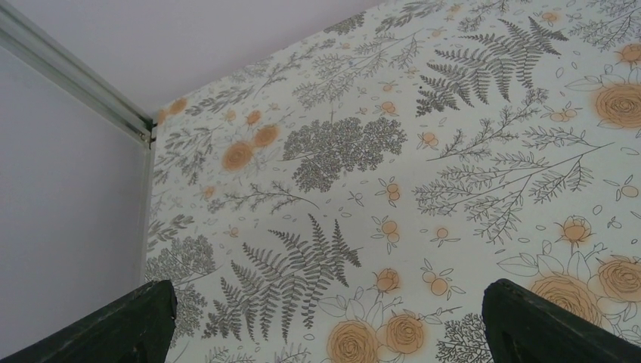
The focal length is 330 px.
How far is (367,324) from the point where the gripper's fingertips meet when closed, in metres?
0.174

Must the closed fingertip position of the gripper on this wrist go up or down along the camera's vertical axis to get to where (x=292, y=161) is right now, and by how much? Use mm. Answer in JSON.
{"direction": "up", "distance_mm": 55}

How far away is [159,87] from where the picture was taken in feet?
1.549

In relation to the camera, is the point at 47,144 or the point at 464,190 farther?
the point at 47,144

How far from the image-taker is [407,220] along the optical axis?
27.6cm

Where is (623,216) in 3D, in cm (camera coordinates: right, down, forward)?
(21.0, 2.5, 22.5)

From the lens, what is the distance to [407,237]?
27.0 cm

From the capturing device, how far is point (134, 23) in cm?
39.2

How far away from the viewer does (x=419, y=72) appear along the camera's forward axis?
347mm

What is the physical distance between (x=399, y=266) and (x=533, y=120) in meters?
0.171

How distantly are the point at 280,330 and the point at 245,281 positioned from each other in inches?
2.27

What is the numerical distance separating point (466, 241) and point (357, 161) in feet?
0.403

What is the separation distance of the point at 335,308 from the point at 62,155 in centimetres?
34.4

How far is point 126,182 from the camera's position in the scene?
0.438 m

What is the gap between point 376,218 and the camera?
0.287m

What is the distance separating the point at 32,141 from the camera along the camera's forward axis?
33.7cm

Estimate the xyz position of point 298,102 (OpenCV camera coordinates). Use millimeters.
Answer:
(-27, -92, 387)

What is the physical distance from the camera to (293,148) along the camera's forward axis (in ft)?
1.168

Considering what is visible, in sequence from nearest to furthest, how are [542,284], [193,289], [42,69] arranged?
[542,284] → [193,289] → [42,69]

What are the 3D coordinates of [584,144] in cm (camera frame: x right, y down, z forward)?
(20.8, -2.9, 25.6)

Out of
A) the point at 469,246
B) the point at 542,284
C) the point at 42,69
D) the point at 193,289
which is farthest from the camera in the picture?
the point at 42,69

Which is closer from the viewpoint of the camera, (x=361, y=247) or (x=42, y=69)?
(x=361, y=247)

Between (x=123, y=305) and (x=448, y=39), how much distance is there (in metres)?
0.381

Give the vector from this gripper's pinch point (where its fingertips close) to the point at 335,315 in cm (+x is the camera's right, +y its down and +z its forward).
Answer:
(0.9, 7.3, 16.4)

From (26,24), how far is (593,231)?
1.892 ft

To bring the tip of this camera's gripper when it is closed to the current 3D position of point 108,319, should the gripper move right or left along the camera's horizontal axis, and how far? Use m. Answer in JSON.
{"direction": "left", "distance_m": 0.047}

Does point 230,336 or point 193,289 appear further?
point 193,289
